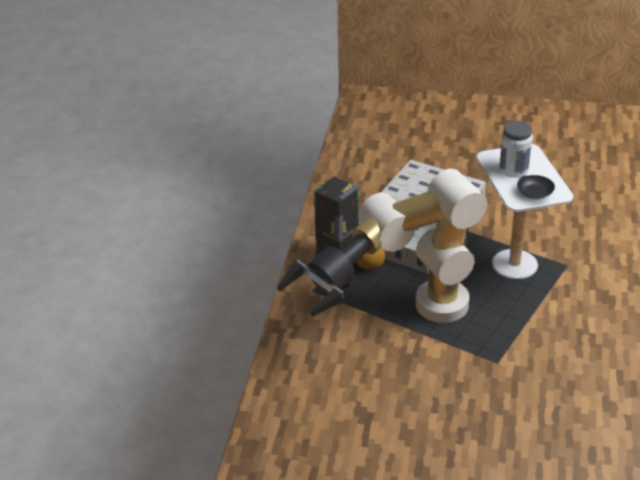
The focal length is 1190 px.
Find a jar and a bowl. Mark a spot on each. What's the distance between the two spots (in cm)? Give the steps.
Jar: at (515, 149), depth ≈ 246.4 cm
Bowl: at (536, 186), depth ≈ 248.2 cm
Gap in the image plane ≈ 8.9 cm
Depth gap = 248.2 - 246.4 = 1.8 cm
Straight-line distance = √(gap in the image plane² + depth gap²) = √(8.9² + 1.8²) = 9.1 cm
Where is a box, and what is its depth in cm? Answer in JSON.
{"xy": [335, 213], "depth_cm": 257.6}
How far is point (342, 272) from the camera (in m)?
2.36
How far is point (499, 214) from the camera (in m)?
2.83
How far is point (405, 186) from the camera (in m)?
2.83
